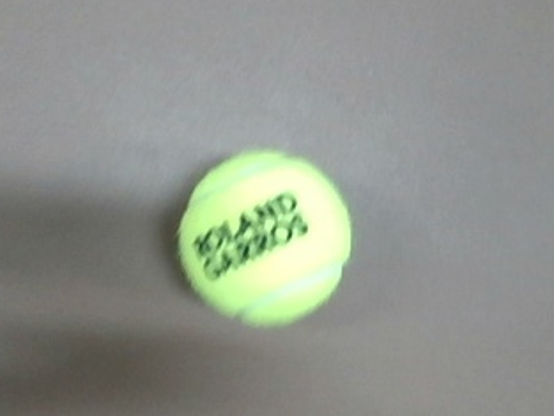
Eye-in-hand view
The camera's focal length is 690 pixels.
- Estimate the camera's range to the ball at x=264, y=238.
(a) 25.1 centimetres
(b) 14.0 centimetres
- a
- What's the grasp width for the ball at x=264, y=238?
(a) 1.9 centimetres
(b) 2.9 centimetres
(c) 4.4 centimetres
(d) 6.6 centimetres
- d
